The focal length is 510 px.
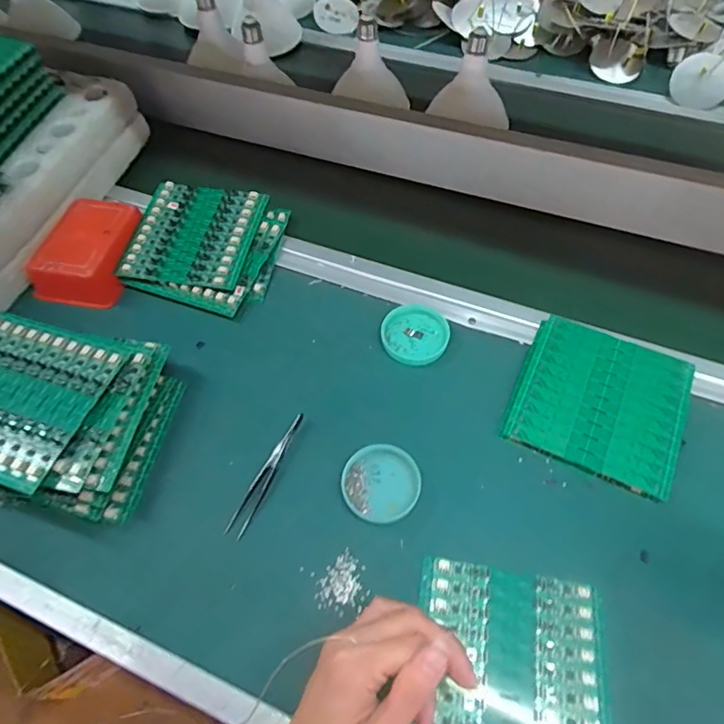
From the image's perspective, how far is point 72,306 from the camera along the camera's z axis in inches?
21.48

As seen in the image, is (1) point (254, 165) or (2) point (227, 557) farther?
(1) point (254, 165)

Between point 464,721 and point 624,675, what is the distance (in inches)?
4.76

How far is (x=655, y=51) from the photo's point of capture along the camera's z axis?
792 millimetres

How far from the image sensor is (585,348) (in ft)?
1.611

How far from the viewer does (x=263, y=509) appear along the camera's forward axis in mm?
432

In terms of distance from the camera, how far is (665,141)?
74.0 centimetres

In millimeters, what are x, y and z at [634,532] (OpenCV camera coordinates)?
(220, 138, 414)

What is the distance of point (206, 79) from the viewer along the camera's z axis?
2.464 feet

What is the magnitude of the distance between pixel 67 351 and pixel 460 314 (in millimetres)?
373

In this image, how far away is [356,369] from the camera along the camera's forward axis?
0.518 m

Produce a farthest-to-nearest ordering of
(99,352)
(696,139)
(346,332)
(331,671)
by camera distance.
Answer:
1. (696,139)
2. (346,332)
3. (99,352)
4. (331,671)

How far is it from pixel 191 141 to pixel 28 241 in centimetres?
29.1

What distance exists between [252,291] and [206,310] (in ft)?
0.175

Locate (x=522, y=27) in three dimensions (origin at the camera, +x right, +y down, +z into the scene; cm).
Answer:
(25.8, -53.6, 82.3)

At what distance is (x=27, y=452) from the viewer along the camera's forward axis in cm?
39.9

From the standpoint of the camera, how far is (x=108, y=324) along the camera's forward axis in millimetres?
555

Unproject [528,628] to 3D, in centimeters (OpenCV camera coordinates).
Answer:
(12.2, 19.5, 37.6)

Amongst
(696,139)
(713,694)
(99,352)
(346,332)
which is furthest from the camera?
(696,139)

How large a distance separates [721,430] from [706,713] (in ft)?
0.746

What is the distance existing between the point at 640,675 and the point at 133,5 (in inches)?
55.20

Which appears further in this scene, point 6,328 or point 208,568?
point 6,328

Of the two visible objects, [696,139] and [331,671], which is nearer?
[331,671]
